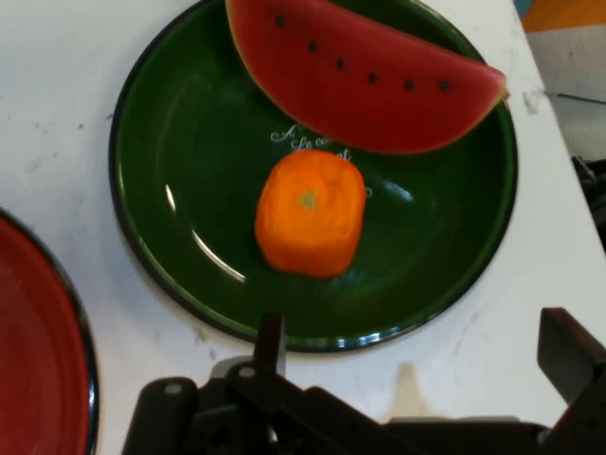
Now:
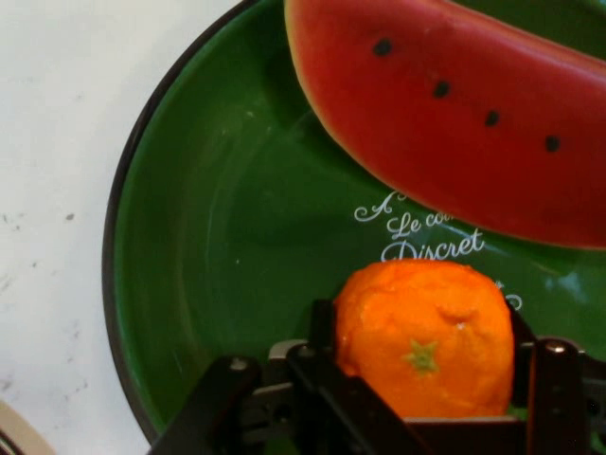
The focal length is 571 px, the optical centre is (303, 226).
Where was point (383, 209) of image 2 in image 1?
[289, 134]
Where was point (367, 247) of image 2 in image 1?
[276, 157]
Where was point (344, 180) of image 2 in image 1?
[264, 115]
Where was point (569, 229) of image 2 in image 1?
[391, 142]
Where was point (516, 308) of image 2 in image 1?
[368, 195]
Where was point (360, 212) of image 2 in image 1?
[274, 136]
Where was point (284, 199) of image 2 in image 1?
[224, 124]
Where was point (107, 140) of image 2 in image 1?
[110, 81]
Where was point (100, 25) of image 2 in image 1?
[110, 9]
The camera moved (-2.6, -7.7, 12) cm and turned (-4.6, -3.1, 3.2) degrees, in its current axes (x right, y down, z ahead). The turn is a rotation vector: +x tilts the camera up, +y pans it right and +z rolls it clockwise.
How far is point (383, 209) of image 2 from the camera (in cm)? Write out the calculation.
In image 1: (289, 134)
Lens distortion: small
Without the rotation = (289, 134) rotated by (4.6, 3.1, -3.2) degrees = (313, 86)
Disparity in y = 86 − 209 = -123 px
Pixels from centre = 86 − 226 = -140 px
Depth = (focal length × move down − pixels from centre × move ahead) ÷ disparity = (571 × (-7.7) − (-140) × 12) ÷ (-123) = (-4396.7 − (-1680)) ÷ (-123) = -2716.7 ÷ (-123) = 22.1 cm
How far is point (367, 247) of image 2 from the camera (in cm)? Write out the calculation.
In image 1: (276, 157)
Lens distortion: small
Without the rotation = (276, 157) rotated by (4.6, 3.1, -3.2) degrees = (302, 111)
Disparity in y = 111 − 247 = -136 px
Pixels from centre = 111 − 226 = -115 px
Depth = (focal length × move down − pixels from centre × move ahead) ÷ disparity = (571 × (-7.7) − (-115) × 12) ÷ (-136) = (-4396.7 − (-1380)) ÷ (-136) = -3016.7 ÷ (-136) = 22.2 cm
